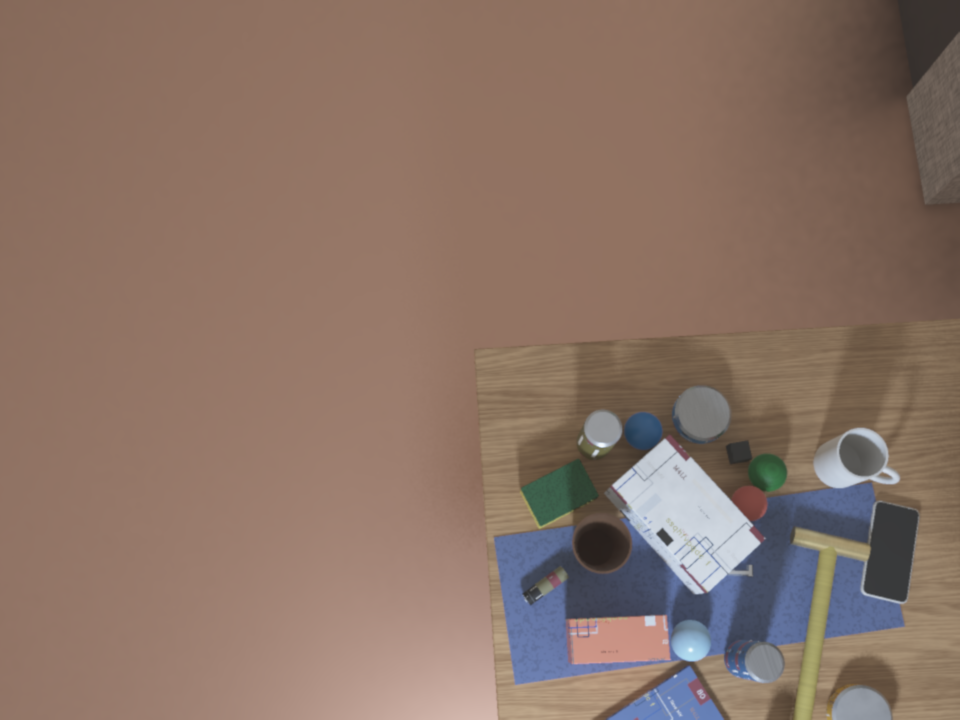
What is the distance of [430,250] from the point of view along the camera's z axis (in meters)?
2.591

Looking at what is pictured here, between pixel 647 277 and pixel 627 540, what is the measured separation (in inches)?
46.34

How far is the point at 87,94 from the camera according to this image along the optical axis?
8.816 feet

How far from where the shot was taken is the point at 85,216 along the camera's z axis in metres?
2.610

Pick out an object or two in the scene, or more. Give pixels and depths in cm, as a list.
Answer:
- cup (602, 543): 158.6 cm
- sponge (559, 493): 156.9 cm

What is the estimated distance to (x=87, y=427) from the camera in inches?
97.93

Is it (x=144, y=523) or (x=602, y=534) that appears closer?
(x=602, y=534)

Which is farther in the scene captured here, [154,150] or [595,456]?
[154,150]

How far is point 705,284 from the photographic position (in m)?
2.571

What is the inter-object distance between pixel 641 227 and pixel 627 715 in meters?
1.374

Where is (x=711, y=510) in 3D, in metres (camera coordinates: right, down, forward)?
(0.325, 0.211, 1.507)

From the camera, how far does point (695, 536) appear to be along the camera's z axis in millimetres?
1499

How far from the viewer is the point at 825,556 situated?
1562 millimetres

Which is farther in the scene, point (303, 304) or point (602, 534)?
point (303, 304)

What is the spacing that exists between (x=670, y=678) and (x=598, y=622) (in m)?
0.146

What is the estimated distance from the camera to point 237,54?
2.714 meters

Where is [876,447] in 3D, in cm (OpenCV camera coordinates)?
(57.0, 12.6, 154.3)

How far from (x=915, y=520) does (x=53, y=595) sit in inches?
71.41
